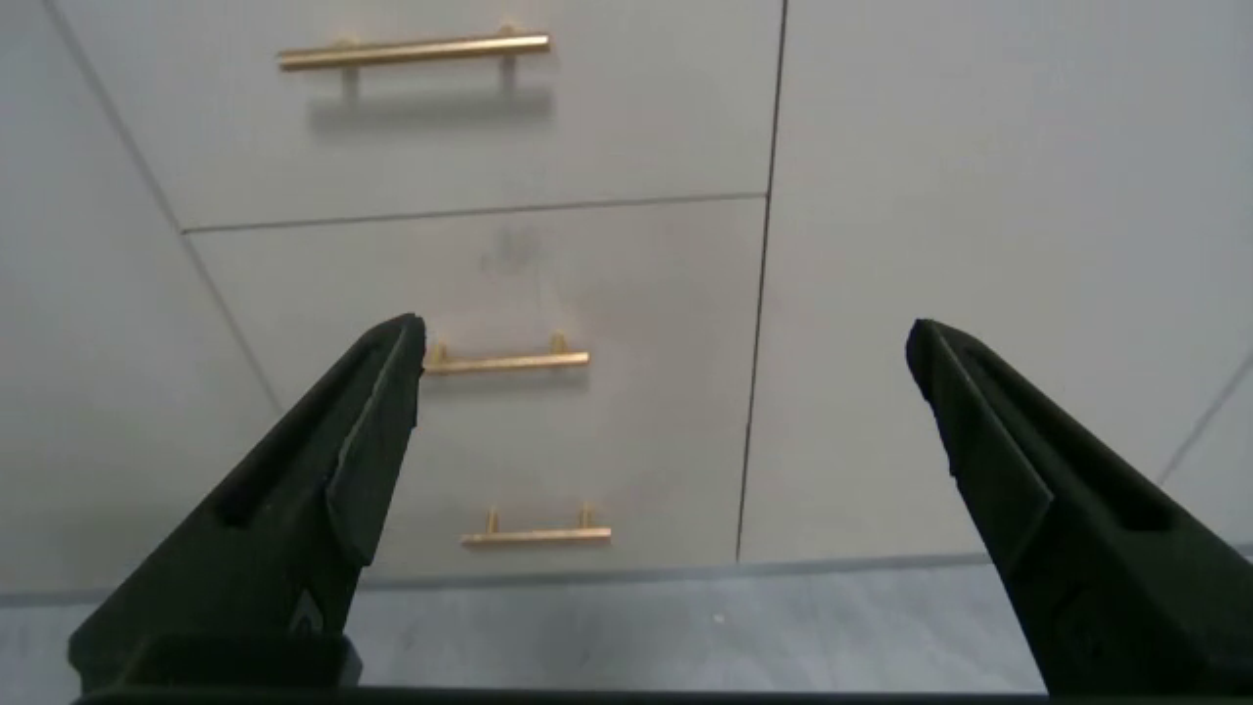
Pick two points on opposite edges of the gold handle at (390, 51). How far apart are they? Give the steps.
Physical size ≈ 15.4 cm
Endpoints: (278, 60), (549, 40)
Size in pixels = sqrt((549 - 278)^2 + (60 - 40)^2) = 272 px
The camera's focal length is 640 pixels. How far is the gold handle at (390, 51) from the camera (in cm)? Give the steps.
Distance = focal length * physical size / size in pixels = 640 * 15.4 / 272 = 36.2 cm
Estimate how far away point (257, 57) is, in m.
0.376
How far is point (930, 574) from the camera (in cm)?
78.5
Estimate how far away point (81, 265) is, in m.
0.462
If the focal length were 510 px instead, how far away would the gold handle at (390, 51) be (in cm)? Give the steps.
Distance = focal length * physical size / size in pixels = 510 * 15.4 / 272 = 28.9 cm
